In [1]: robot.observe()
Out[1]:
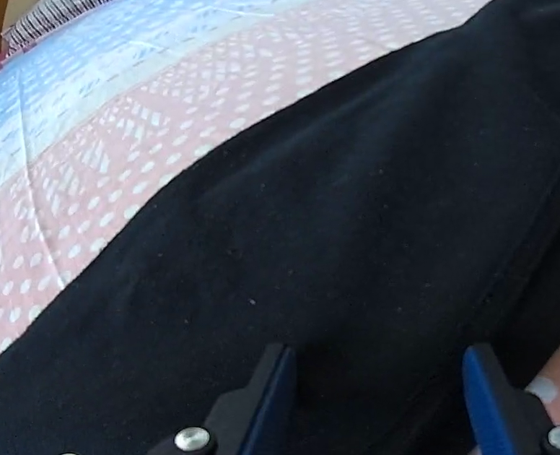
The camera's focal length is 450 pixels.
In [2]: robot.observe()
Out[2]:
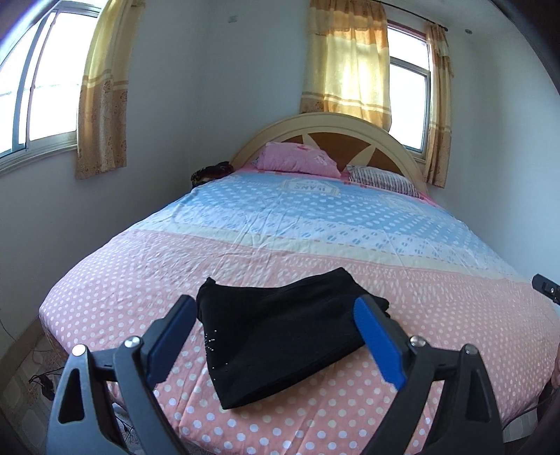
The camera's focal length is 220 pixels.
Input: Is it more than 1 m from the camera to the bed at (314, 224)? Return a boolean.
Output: False
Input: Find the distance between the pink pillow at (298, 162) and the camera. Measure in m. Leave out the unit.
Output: 1.440
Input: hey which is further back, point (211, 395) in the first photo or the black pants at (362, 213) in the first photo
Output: black pants at (362, 213) in the first photo
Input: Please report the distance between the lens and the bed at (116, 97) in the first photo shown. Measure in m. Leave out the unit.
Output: 0.401
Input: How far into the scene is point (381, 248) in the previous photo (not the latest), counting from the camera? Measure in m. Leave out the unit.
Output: 0.144
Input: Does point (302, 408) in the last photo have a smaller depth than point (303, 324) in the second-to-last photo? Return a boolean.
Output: False
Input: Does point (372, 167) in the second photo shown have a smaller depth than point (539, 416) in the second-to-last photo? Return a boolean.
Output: False
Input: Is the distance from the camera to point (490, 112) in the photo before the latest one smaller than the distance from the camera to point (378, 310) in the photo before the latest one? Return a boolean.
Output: False
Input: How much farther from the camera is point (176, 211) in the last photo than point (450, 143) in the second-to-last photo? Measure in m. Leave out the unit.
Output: 0.525
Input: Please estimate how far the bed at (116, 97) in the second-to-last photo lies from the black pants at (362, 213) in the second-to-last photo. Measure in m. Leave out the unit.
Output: 0.336
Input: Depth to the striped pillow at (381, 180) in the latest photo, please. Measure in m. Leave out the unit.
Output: 1.483
